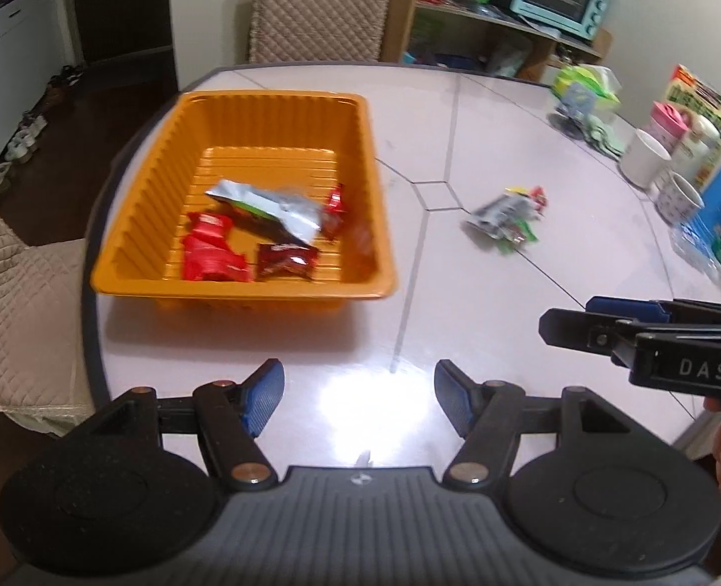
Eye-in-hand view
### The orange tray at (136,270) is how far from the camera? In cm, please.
Somewhere near 25.5 centimetres.

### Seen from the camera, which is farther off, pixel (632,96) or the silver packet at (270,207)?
Pixel (632,96), I'd say.

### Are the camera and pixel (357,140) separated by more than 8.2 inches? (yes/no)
yes

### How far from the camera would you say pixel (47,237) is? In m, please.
The depth is 1.119 metres.

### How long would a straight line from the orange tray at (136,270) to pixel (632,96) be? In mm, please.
Around 1619 millimetres.

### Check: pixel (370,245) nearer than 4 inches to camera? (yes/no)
no

